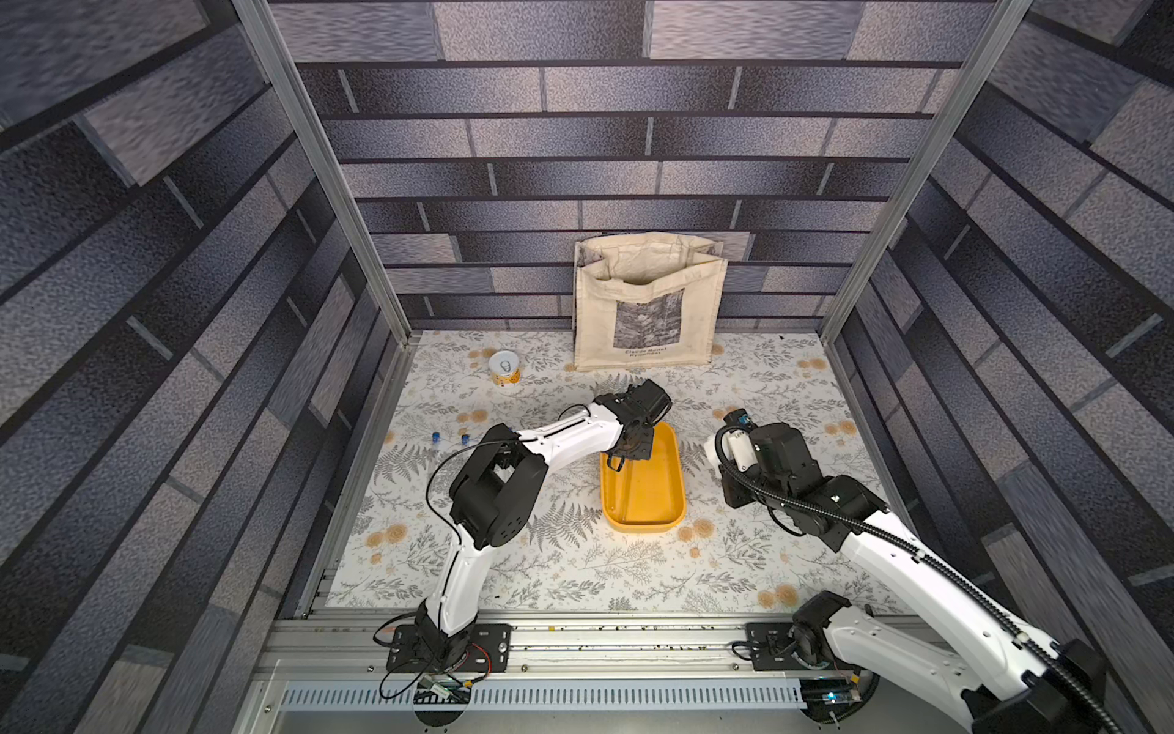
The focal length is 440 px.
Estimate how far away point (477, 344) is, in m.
1.22
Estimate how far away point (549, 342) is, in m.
1.22
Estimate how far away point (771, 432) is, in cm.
61.5
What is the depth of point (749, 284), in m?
1.16
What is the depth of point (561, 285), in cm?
116.6
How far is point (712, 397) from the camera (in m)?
1.10
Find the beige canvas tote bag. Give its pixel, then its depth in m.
(647, 299), 0.950 m
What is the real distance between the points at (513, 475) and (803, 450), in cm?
38.1
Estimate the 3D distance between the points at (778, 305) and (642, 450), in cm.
63.7
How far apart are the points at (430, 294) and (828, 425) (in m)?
1.06
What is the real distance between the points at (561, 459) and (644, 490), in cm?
39.4
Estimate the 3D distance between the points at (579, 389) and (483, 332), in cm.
33.8
